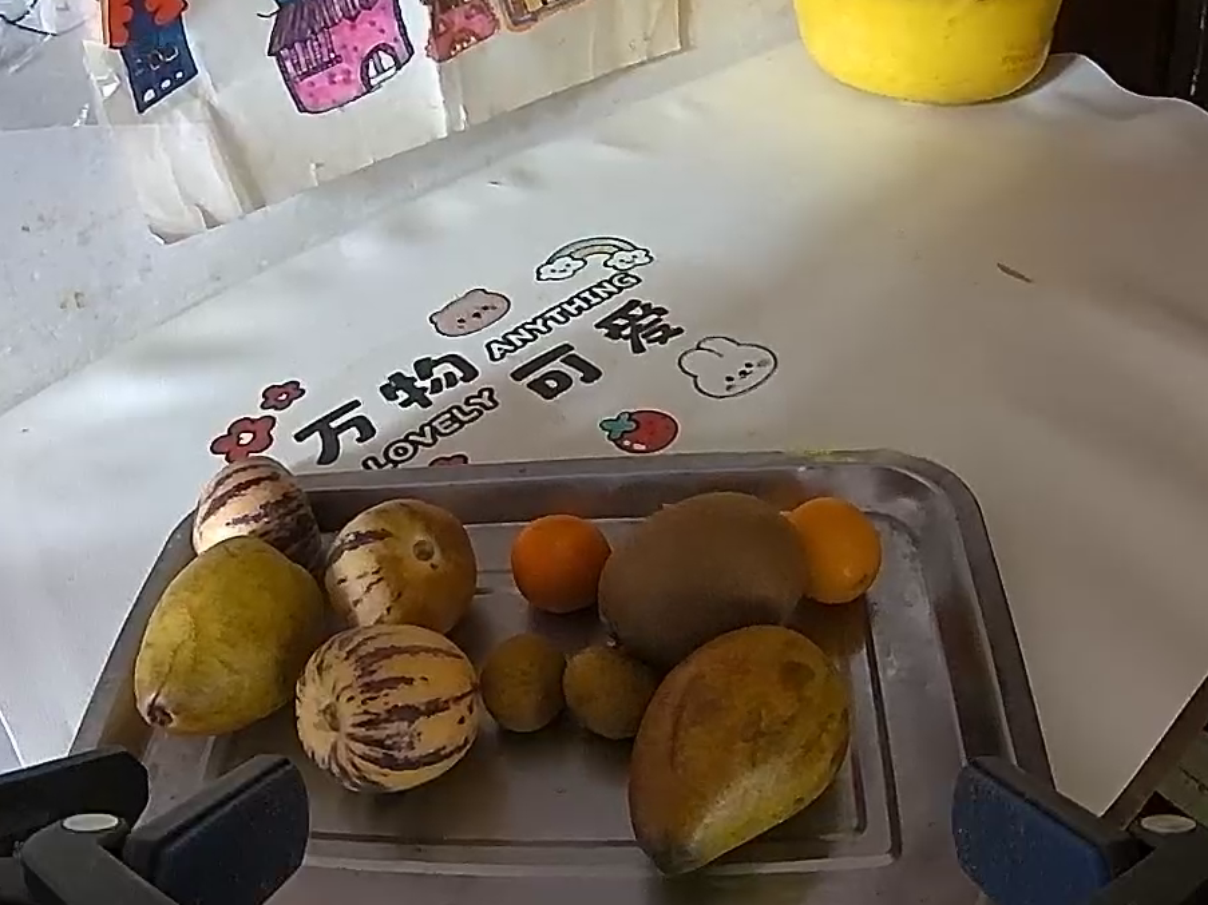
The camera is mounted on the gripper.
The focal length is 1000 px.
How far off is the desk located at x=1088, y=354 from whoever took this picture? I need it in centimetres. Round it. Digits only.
41
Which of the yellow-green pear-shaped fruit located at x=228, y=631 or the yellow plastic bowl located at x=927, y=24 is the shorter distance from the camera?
yellow-green pear-shaped fruit
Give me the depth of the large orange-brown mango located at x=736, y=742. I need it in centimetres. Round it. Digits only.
24
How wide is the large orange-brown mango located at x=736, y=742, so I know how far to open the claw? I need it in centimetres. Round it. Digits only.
7
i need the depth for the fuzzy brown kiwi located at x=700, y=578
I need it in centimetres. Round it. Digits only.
29
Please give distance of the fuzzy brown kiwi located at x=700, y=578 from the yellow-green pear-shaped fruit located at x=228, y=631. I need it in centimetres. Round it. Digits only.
14
